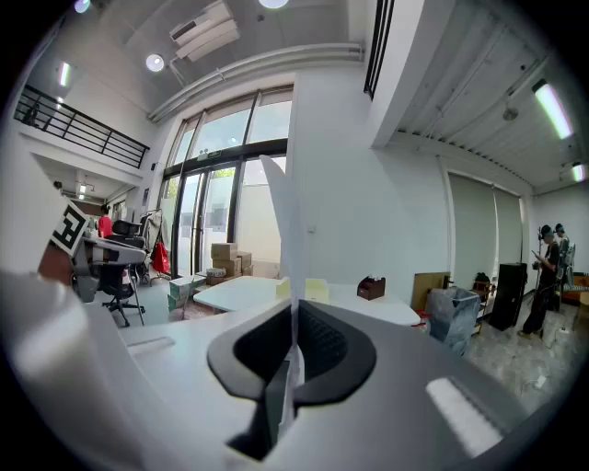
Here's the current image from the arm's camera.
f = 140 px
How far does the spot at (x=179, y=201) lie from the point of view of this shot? approximately 2.51 m
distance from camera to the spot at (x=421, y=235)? approximately 1.41 m
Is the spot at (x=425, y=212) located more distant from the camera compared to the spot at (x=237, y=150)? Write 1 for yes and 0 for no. 0
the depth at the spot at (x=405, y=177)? approximately 1.49 m
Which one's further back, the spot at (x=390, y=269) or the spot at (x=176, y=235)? the spot at (x=176, y=235)
